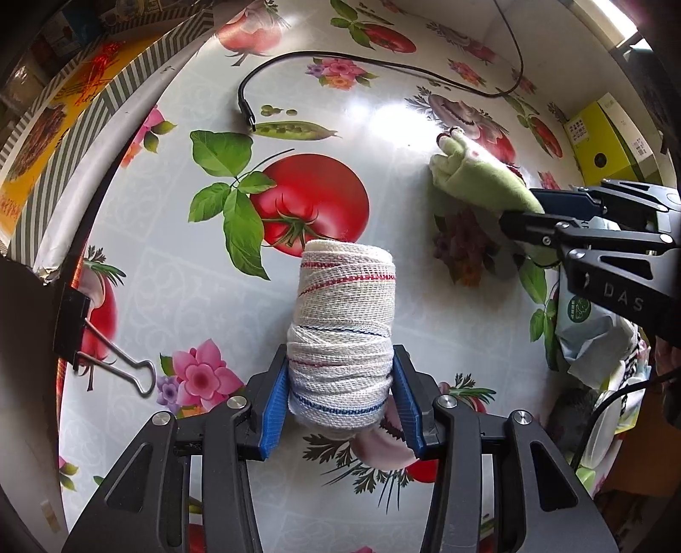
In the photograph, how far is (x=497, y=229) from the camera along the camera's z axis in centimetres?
16.8

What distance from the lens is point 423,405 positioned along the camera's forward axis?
7.7cm

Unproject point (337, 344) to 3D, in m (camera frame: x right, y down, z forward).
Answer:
(0.000, 0.021, 0.092)

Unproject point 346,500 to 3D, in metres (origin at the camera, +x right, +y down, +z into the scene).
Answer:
(0.005, 0.130, 0.119)

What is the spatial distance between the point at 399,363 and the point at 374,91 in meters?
0.202

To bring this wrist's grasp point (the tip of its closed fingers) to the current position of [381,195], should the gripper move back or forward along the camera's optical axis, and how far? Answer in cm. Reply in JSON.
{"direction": "forward", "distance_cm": 2.2}

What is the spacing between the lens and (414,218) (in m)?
0.154

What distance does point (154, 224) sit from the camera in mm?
123

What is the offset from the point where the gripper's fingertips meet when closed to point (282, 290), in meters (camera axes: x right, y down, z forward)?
(-0.029, -0.032, 0.002)

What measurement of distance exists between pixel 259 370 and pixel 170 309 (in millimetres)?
59

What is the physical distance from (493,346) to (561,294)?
96 millimetres

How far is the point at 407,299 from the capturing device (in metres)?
0.145

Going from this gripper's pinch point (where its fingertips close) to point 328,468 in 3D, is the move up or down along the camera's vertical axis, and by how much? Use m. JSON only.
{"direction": "down", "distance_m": 0.068}

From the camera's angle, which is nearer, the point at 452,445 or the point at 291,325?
the point at 452,445

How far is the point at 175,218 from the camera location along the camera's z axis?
12.6 centimetres

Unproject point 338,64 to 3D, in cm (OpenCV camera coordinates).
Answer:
(0.0, -19.3, 16.8)

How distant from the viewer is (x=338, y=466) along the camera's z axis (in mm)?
123

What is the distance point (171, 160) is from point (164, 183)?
0.017 meters

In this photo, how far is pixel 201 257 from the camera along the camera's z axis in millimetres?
127

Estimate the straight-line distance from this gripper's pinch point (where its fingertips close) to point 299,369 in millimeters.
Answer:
38

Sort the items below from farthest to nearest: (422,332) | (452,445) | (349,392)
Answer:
(422,332) > (349,392) > (452,445)

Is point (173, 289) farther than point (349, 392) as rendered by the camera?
Yes

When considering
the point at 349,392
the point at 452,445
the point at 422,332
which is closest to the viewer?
the point at 452,445

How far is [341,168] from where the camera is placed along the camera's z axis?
0.150 meters

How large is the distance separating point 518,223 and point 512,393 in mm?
121

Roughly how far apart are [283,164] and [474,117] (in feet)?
0.641

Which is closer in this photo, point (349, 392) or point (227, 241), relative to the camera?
point (349, 392)
